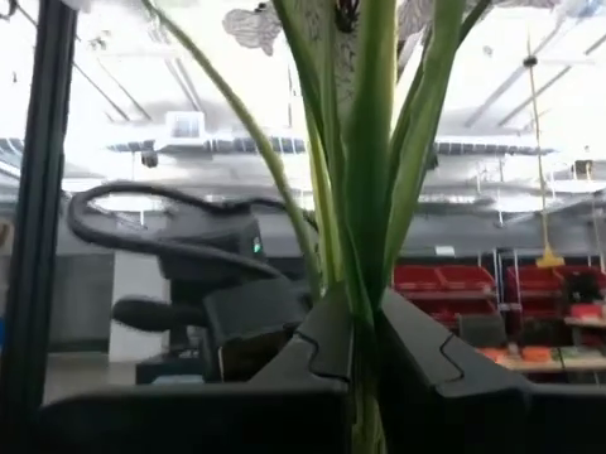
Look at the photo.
### I want to know how far point (374, 59) is from the camera. Answer in a sentence.
Point (374, 59) is at a depth of 9 cm.

### If I'm looking through this camera, how far away is point (587, 249)? Answer in a sentence.
The camera is separated from point (587, 249) by 456 cm.

### Which of point (546, 361) and point (41, 61) is the camera farther from? Answer in a sentence.
Comparing how far point (546, 361) and point (41, 61) are from the camera, the farther is point (546, 361).

### Work out how far point (546, 361) is from point (41, 61). Answer in a sentence.
As the crow flies, point (546, 361) to point (41, 61) is 311 cm.

